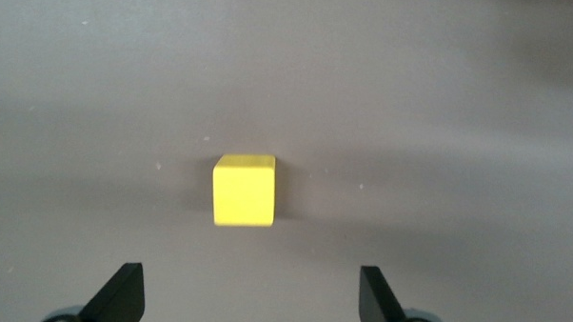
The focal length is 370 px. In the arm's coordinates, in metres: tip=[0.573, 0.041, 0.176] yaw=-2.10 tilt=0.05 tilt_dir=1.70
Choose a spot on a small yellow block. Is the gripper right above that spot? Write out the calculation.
Small yellow block: at (244, 177)
Going straight down, the gripper lands at: (270, 189)
Gap right in the image ≈ -0.022 m
Gap up in the image ≈ 0.010 m
Image right, in the arm's axes = (cos(yaw), sin(yaw)) = (cos(-2.10), sin(-2.10)) = (-0.505, -0.863)
Image up, in the arm's axes = (-sin(yaw), cos(yaw)) = (0.863, -0.505)
Move = gap right × image right + gap up × image up = -0.022 × (-0.505, -0.863) + 0.010 × (0.863, -0.505) = (0.020, 0.014) m
Target = tip + move = (0.573, 0.041) + (0.020, 0.014) = (0.593, 0.055) m
Length of the move = √(0.020² + 0.014²) = 0.024 m
Lined up (within 0.02 m)? 0.024 ≥ 0.02, so no
